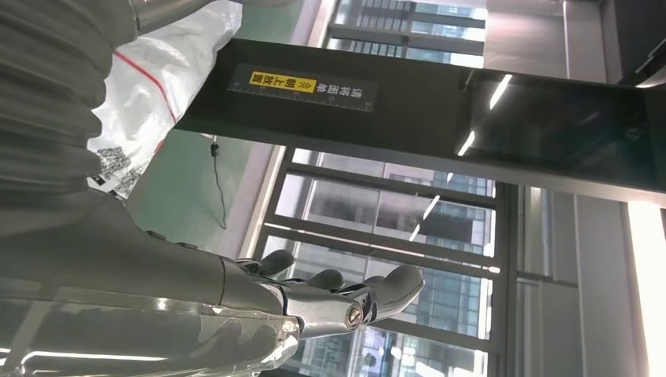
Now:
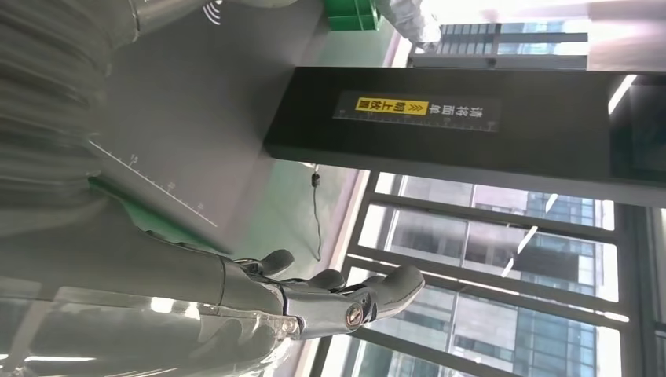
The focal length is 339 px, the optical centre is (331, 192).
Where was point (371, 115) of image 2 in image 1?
[264, 90]
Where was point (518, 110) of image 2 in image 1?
[392, 93]
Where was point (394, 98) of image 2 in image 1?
[285, 74]
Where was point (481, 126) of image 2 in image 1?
[360, 106]
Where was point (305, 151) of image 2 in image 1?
[203, 121]
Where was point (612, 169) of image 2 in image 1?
[459, 148]
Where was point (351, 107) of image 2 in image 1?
[245, 81]
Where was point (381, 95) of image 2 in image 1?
[274, 70]
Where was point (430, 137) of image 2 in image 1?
[317, 113]
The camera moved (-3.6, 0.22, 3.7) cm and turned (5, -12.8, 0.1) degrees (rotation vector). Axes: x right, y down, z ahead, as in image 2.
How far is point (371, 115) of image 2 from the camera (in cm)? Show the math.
Match in image 1: (264, 90)
Lens distortion: small
With the camera's turn undone = (264, 90) rotated by (-5, 12.8, -0.1) degrees = (341, 123)
Parallax in x = 341 - 371 = -30 px
Pixels from centre = 341 - 331 = 10 px
Depth = (focal length × move right - pixels from centre × move ahead) / parallax = (339 × (-3.6) - 10 × 3.7) / (-30) = (-1220.4 - 37) / (-30) = -1257.4 / (-30) = 41.9 cm
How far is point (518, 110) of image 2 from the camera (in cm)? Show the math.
Match in image 1: (392, 93)
Lens distortion: small
With the camera's turn undone = (392, 93) rotated by (-5, 12.8, -0.1) degrees = (472, 119)
Parallax in x = 472 - 518 = -46 px
Pixels from centre = 472 - 331 = 141 px
Depth = (focal length × move right - pixels from centre × move ahead) / parallax = (339 × (-3.6) - 141 × 3.7) / (-46) = (-1220.4 - 521.7) / (-46) = -1742.1 / (-46) = 37.9 cm
